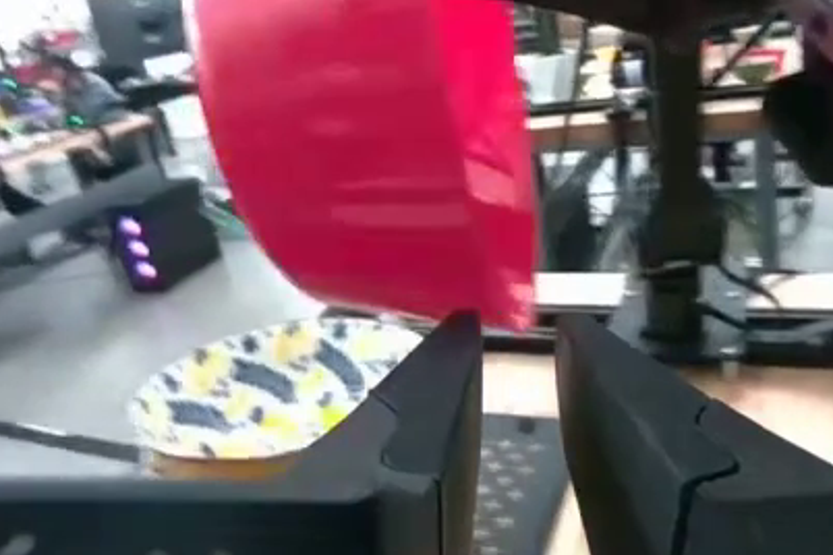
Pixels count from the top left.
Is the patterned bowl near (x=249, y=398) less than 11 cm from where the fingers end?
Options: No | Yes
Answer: No
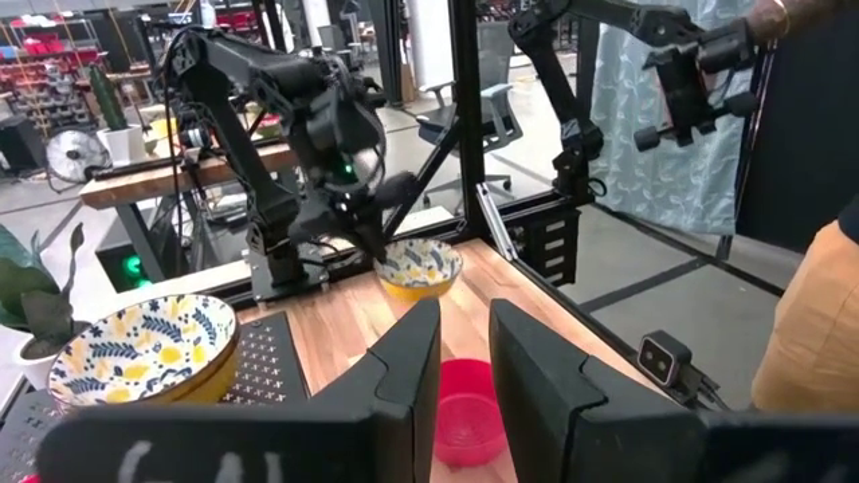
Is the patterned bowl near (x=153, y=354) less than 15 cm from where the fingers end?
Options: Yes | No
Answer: No
